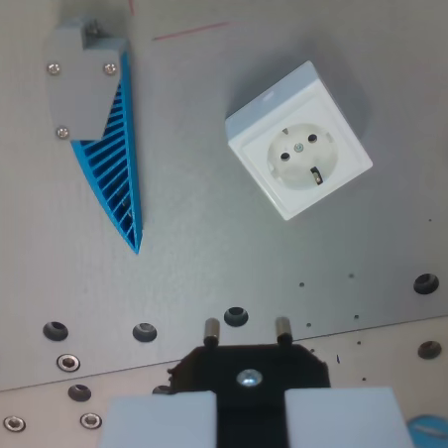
From the image, the width of the white socket is estimated at fifty-nine millimetres.
From the lens, the white socket is about three hundred forty-six millimetres away.
